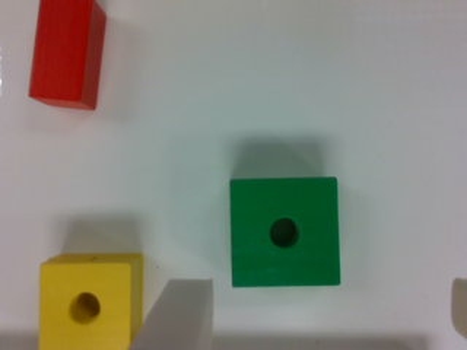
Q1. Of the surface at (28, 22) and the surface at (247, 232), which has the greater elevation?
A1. The surface at (247, 232) is higher.

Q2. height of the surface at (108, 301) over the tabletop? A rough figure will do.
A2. Its height is 3 cm.

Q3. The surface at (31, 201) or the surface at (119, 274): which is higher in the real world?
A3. It's the surface at (119, 274).

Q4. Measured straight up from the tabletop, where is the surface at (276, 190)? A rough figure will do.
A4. It's 3 cm up.

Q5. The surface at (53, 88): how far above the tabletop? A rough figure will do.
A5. Its height is 3 cm.

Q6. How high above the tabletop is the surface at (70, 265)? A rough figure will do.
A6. It's 3 cm up.

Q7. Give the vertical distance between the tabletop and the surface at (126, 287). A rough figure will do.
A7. Its height is 3 cm.

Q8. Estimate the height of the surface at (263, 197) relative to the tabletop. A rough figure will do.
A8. Its height is 3 cm.

